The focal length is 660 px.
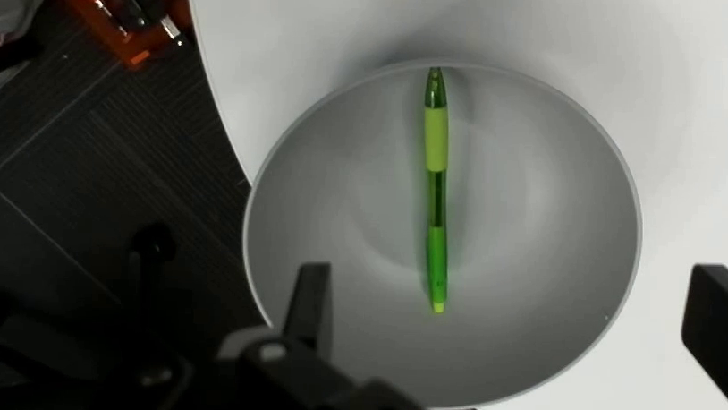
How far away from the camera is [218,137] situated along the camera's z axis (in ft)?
3.657

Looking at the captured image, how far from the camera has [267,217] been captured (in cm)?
29.0

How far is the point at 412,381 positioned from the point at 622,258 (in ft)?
0.413

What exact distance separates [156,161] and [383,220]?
0.859 meters

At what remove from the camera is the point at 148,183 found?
3.790 ft

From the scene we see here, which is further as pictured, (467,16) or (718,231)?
(718,231)

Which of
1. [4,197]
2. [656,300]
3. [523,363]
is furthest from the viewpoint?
[4,197]

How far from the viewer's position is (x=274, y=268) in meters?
0.315

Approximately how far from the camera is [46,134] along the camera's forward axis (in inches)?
44.27

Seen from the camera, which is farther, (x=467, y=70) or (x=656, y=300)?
(x=656, y=300)

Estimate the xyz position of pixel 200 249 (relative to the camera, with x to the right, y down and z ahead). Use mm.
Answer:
(-297, 81, 1208)

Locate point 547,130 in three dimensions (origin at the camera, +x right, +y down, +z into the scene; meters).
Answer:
(0.089, -0.036, 0.315)

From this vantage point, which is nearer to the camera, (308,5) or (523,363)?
(308,5)

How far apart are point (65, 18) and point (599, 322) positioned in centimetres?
98.6

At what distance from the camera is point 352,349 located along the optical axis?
351 mm

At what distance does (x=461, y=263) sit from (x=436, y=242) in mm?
32

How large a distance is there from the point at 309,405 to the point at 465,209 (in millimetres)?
272

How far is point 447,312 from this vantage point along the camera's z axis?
0.376 metres

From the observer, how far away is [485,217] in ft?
1.176

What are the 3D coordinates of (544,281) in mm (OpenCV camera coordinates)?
(99, 42, 355)

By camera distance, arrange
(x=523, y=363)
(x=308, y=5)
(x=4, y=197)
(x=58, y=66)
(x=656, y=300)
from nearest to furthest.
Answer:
(x=308, y=5), (x=523, y=363), (x=656, y=300), (x=58, y=66), (x=4, y=197)

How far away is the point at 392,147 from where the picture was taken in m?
0.343

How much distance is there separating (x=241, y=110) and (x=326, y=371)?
0.236m
